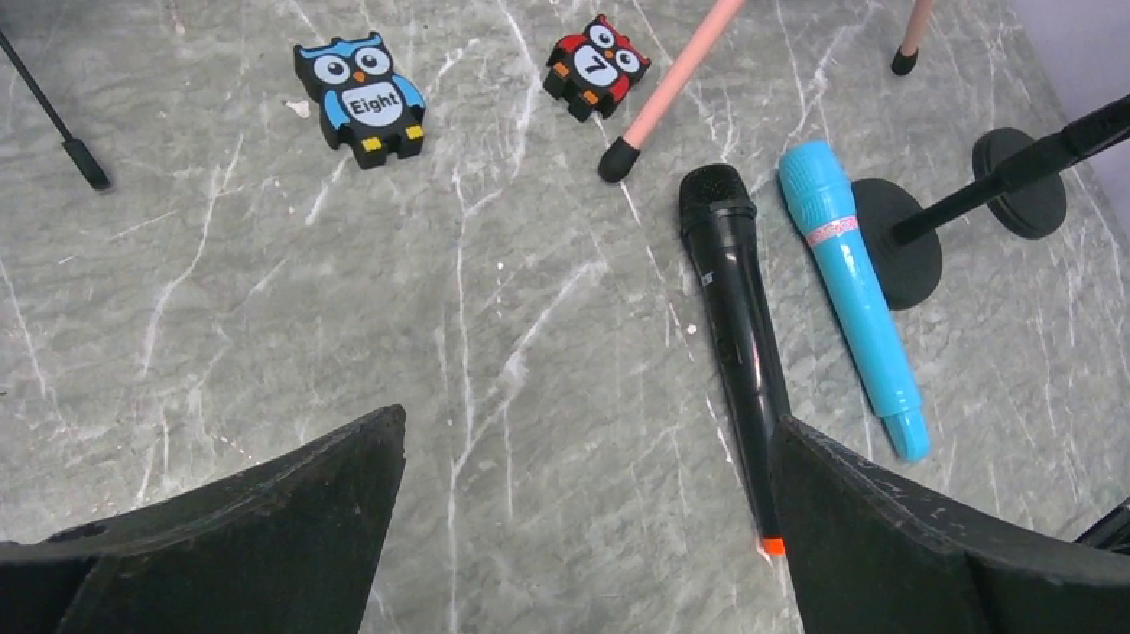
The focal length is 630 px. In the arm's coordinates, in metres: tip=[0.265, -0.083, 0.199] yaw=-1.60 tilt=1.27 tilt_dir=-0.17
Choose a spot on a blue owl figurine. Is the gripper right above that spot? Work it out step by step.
Blue owl figurine: at (372, 104)
Spot straight below the gripper: (449, 503)
Gap right in the image: about -0.066 m
Gap up in the image: about 0.204 m
Image right, in the arm's axes = (cos(yaw), sin(yaw)) = (cos(-1.60), sin(-1.60)) = (-0.029, -1.000)
Image up, in the arm's axes = (-sin(yaw), cos(yaw)) = (1.000, -0.029)
Move = gap right * image right + gap up * image up = -0.066 * (-0.029, -1.000) + 0.204 * (1.000, -0.029) = (0.206, 0.060) m
Target = tip + move = (0.265, -0.083) + (0.206, 0.060) = (0.471, -0.023) m
Length of the move = sqrt(0.206^2 + 0.060^2) = 0.215 m
Lined up (within 0.02 m)? 0.215 >= 0.02, so no
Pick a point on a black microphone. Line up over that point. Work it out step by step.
Black microphone: at (717, 205)
Spot straight below the gripper: (449, 503)
Gap right in the image: about 0.136 m
Gap up in the image: about 0.180 m
Image right, in the arm's axes = (cos(yaw), sin(yaw)) = (cos(-1.60), sin(-1.60)) = (-0.029, -1.000)
Image up, in the arm's axes = (-sin(yaw), cos(yaw)) = (1.000, -0.029)
Move = gap right * image right + gap up * image up = 0.136 * (-0.029, -1.000) + 0.180 * (1.000, -0.029) = (0.176, -0.141) m
Target = tip + move = (0.265, -0.083) + (0.176, -0.141) = (0.441, -0.224) m
Length of the move = sqrt(0.176^2 + (-0.141)^2) = 0.226 m
Lined up already (within 0.02 m)? 0.226 >= 0.02, so no
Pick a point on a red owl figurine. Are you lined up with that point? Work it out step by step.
Red owl figurine: at (597, 65)
Spot straight below the gripper: (449, 503)
Gap right in the image: about 0.063 m
Gap up in the image: about 0.280 m
Image right, in the arm's axes = (cos(yaw), sin(yaw)) = (cos(-1.60), sin(-1.60)) = (-0.029, -1.000)
Image up, in the arm's axes = (-sin(yaw), cos(yaw)) = (1.000, -0.029)
Move = gap right * image right + gap up * image up = 0.063 * (-0.029, -1.000) + 0.280 * (1.000, -0.029) = (0.278, -0.071) m
Target = tip + move = (0.265, -0.083) + (0.278, -0.071) = (0.543, -0.154) m
Length of the move = sqrt(0.278^2 + (-0.071)^2) = 0.287 m
Lined up (within 0.02 m)? 0.287 >= 0.02, so no
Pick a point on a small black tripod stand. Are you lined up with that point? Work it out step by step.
Small black tripod stand: at (1019, 165)
Spot straight below the gripper: (449, 503)
Gap right in the image: about 0.311 m
Gap up in the image: about 0.211 m
Image right, in the arm's axes = (cos(yaw), sin(yaw)) = (cos(-1.60), sin(-1.60)) = (-0.029, -1.000)
Image up, in the arm's axes = (-sin(yaw), cos(yaw)) = (1.000, -0.029)
Move = gap right * image right + gap up * image up = 0.311 * (-0.029, -1.000) + 0.211 * (1.000, -0.029) = (0.202, -0.317) m
Target = tip + move = (0.265, -0.083) + (0.202, -0.317) = (0.467, -0.400) m
Length of the move = sqrt(0.202^2 + (-0.317)^2) = 0.376 m
Lined up (within 0.02 m)? 0.376 >= 0.02, so no
